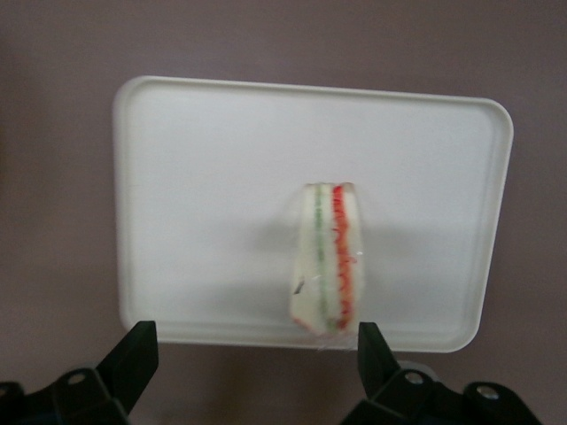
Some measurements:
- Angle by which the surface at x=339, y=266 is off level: 42°
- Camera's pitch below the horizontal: 80°
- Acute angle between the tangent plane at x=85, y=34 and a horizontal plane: 0°
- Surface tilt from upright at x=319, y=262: 40°
